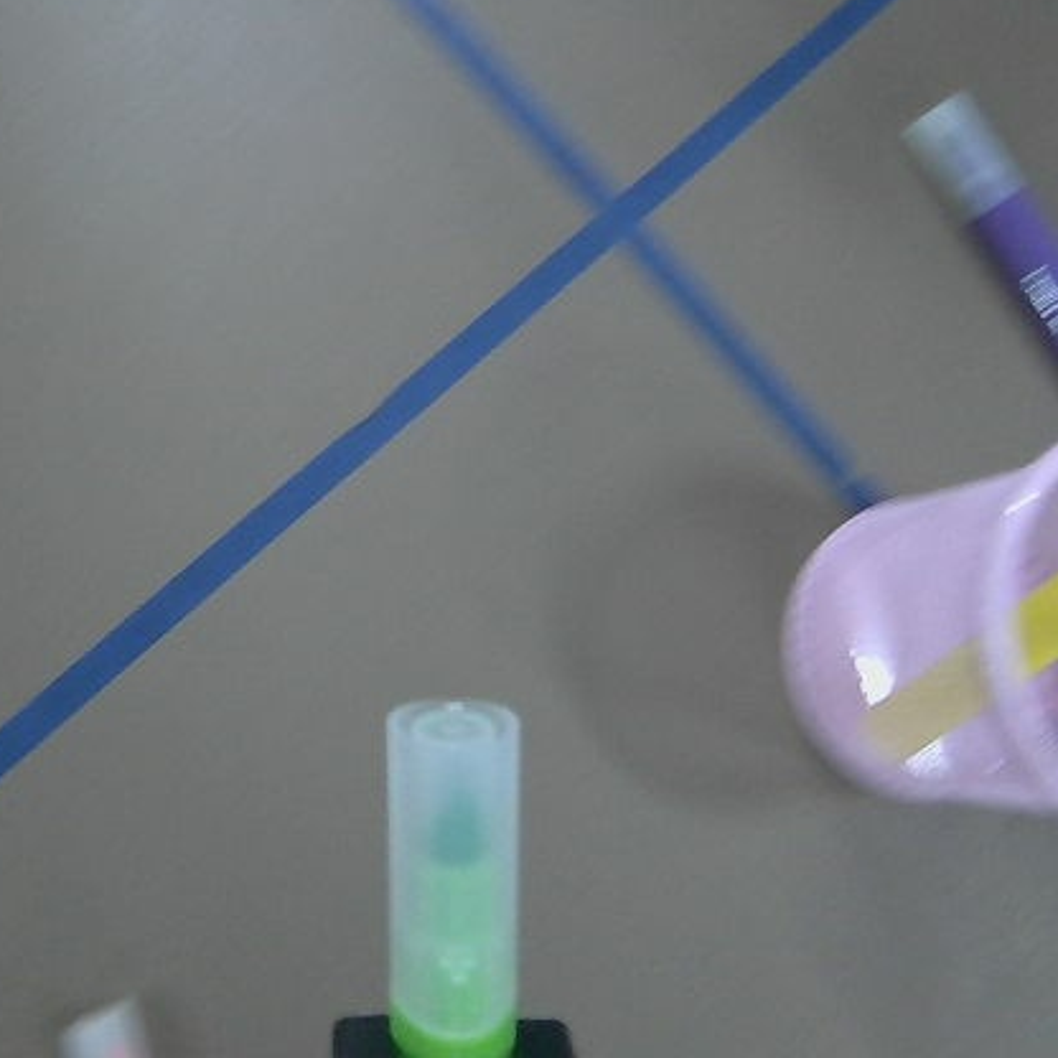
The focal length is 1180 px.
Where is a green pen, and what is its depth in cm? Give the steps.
Position in the image: (451, 751)
Opposite edges: (390, 878), (517, 878)
Size in the image = 517 − 390 = 127 px
Real size ≈ 1.6 cm
Depth = focal length × real size ÷ size in the image = 1180 × 1.6 ÷ 127 = 14.9 cm
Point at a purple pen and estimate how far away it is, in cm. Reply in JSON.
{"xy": [954, 143], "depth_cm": 36.7}
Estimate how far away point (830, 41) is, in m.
0.379
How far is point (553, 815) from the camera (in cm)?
32.2
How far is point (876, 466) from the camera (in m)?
0.354
